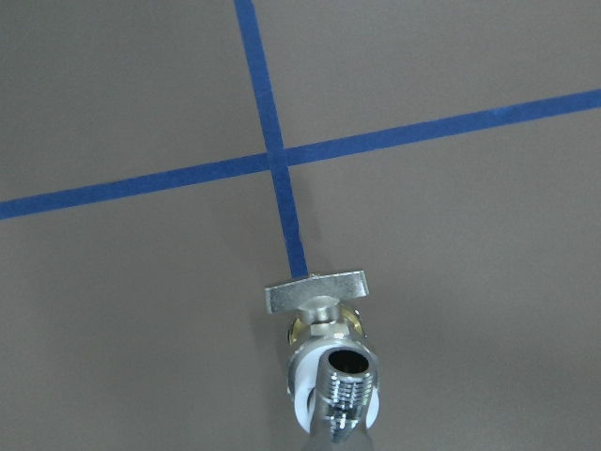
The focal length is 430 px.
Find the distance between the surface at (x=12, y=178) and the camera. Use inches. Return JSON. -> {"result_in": 9.9}
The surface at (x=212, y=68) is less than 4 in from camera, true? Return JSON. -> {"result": false}
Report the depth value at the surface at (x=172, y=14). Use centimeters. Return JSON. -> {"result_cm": 23.4}
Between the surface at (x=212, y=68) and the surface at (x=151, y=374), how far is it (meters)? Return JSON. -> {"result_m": 0.190}
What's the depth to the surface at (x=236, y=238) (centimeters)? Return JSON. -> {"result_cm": 25.6}
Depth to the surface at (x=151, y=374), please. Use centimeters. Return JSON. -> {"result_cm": 27.3}
